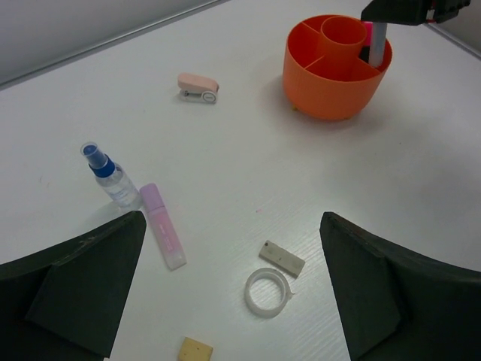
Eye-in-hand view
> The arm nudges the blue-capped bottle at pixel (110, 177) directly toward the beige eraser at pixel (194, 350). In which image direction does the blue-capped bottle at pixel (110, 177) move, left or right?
Right.
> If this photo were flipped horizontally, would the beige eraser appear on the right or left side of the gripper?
Right.
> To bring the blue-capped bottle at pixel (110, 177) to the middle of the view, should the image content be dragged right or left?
Right.
